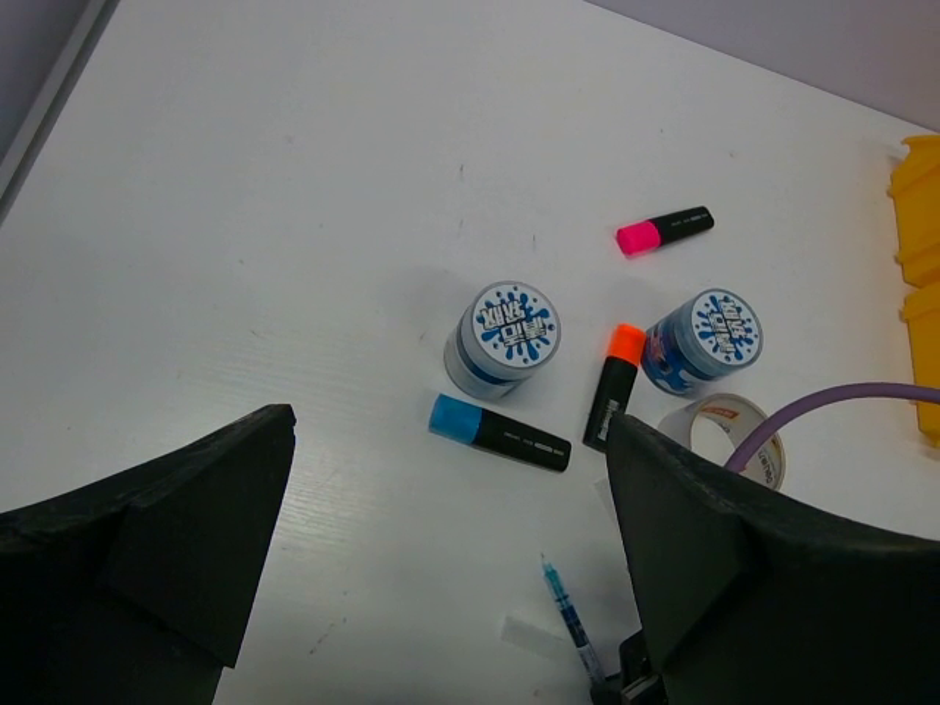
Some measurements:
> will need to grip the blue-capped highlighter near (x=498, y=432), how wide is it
~2.7 centimetres
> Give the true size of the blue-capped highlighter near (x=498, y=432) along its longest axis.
~10.4 centimetres
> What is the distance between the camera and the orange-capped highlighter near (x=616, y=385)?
~44.3 centimetres
